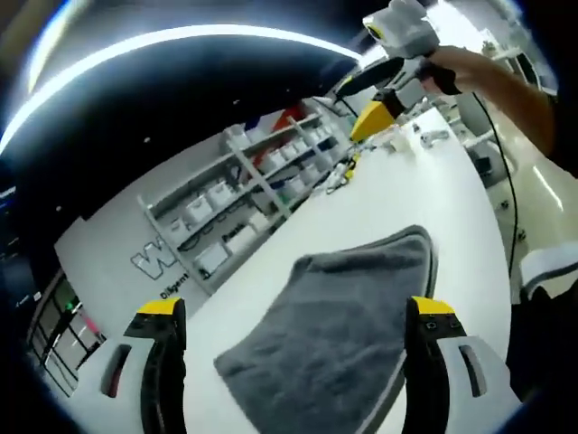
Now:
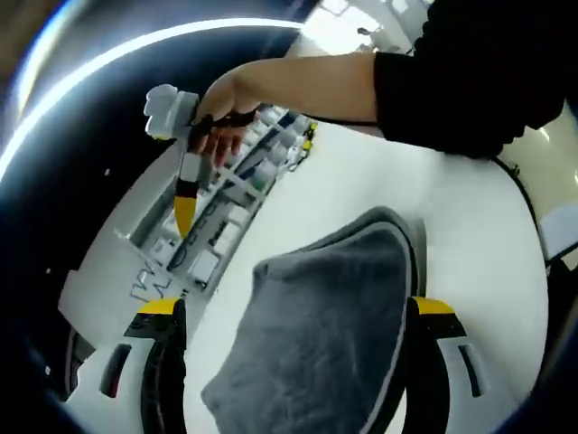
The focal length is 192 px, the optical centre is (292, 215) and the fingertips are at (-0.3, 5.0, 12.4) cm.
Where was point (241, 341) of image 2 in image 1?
[270, 318]
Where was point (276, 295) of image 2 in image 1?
[317, 282]
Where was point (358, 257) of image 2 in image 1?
[395, 256]
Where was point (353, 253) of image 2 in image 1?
[392, 254]
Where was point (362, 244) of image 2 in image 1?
[399, 249]
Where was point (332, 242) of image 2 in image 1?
[375, 246]
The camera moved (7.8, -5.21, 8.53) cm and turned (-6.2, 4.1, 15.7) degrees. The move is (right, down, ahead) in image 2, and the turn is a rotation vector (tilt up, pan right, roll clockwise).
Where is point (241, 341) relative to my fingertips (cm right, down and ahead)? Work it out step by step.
Match in image 1: (270, 318)
Lens distortion: too large to triangulate
Depth ≈ 28.6 cm
Right of the camera ≈ -9.2 cm
Down from the camera ≈ 22.7 cm
Offset = (right, down, depth) − fingertips = (-9.2, 22.7, 28.6) − (-0.3, 5.0, 12.4) = (-8.9, 17.7, 16.2) cm
Would the fingertips close on that exact spot? no
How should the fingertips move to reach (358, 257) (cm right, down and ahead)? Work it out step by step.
Match in image 1: (395, 256)
Lens distortion: significant, but it mostly cancels in the depth
With the camera's turn undone = (395, 256) rotated by (6.2, -4.1, -15.7) degrees = (381, 208)
Disparity in y = 208 − 257 = -49 px
Pixels from centre = 208 − 215 = -7 px
Depth = (focal length × move down − pixels from centre × move ahead) / disparity = (192 × (-5.21) − (-7) × 8.53) / (-49) = (-1000.32 − (-59.71)) / (-49) = -940.61 / (-49) = 19.2 cm
Right of the camera ≈ 7.0 cm
Down from the camera ≈ 4.4 cm
Offset = (right, down, depth) − fingertips = (7.0, 4.4, 19.2) − (-0.3, 5.0, 12.4) = (7.3, -0.6, 6.8) cm
Would the fingertips close on that exact spot? no
